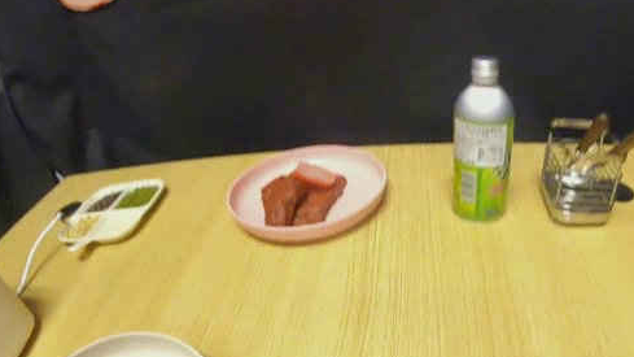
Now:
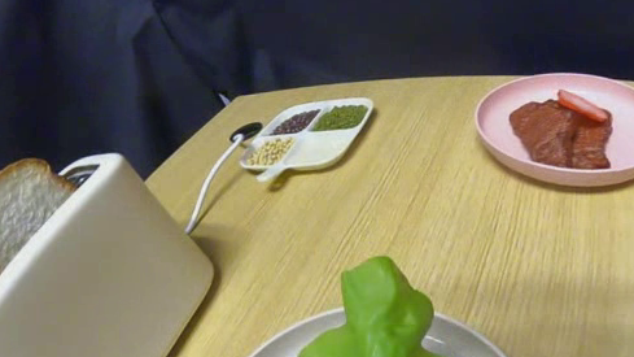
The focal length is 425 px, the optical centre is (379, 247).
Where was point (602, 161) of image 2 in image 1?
[319, 218]
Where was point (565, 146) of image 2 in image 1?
[289, 210]
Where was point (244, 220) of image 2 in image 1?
[59, 282]
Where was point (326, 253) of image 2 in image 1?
[111, 307]
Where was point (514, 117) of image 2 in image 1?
[264, 189]
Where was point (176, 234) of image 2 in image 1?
[8, 293]
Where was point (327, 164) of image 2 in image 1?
[121, 237]
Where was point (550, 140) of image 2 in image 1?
[277, 207]
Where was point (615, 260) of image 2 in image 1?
[314, 295]
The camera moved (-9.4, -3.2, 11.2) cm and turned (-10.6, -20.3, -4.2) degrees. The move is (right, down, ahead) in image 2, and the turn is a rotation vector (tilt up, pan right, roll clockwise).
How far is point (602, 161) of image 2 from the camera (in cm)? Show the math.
Match in image 1: (319, 218)
Lens distortion: too large to triangulate
Estimated depth ~ 33.2 cm
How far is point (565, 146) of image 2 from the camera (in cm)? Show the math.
Match in image 1: (289, 210)
Lens distortion: too large to triangulate
Estimated depth ~ 34.1 cm
